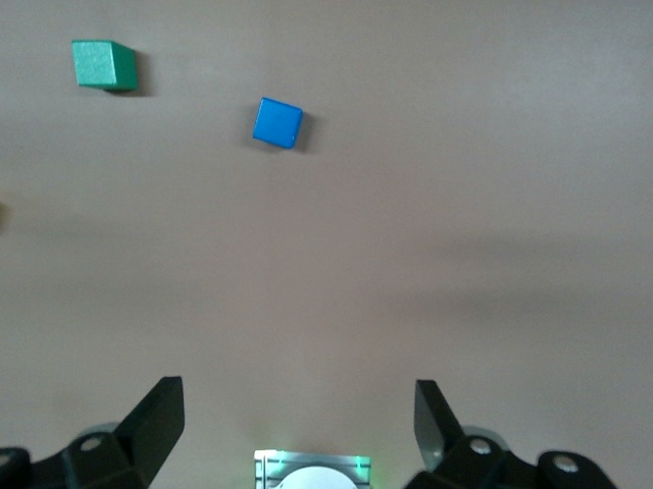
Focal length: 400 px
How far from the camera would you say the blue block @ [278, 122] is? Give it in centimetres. Close to 47.4 cm.
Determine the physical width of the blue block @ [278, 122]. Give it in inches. I'd estimate 2.0 in.
